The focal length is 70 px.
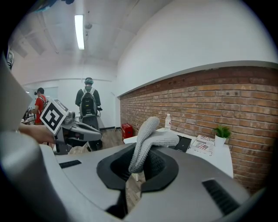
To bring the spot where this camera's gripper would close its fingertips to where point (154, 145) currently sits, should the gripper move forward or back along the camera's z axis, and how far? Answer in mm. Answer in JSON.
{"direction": "back", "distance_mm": 24}

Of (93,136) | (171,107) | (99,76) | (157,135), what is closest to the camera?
(157,135)

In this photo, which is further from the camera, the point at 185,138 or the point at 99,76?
the point at 99,76

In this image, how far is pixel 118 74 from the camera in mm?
2500

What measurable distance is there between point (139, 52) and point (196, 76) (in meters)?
1.23

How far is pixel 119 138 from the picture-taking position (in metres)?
2.00

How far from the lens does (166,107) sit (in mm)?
876

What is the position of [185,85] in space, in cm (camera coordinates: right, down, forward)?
(52.6, -28.7, 63.6)

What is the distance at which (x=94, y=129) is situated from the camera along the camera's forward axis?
0.21 metres

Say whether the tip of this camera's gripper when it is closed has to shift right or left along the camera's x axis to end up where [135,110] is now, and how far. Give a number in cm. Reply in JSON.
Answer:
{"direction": "left", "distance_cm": 8.2}

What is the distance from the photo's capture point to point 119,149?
0.08 metres

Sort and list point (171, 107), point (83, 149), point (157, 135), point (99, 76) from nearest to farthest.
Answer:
point (157, 135)
point (171, 107)
point (83, 149)
point (99, 76)

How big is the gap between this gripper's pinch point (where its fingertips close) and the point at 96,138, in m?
0.16

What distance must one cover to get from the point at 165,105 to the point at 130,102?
46.00 inches

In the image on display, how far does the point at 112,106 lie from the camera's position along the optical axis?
109.72 inches

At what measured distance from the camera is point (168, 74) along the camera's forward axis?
66.3 cm

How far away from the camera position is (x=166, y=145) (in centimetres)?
8.4

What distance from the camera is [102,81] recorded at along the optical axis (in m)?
2.51

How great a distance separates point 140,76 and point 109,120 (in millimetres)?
2404

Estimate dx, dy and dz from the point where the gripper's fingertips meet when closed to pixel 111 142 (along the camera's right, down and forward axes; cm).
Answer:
(-82.5, 89.6, 161.8)

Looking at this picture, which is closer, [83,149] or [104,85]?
[83,149]

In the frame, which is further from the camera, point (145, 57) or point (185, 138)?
point (145, 57)

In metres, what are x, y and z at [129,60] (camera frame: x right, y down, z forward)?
(-0.285, -1.416, 1.574)

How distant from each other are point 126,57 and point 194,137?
99.41 inches

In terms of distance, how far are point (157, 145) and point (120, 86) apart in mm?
2399

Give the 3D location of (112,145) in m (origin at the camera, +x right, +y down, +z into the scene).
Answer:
(-0.723, 0.961, 1.586)

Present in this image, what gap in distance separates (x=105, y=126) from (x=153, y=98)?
2.58m
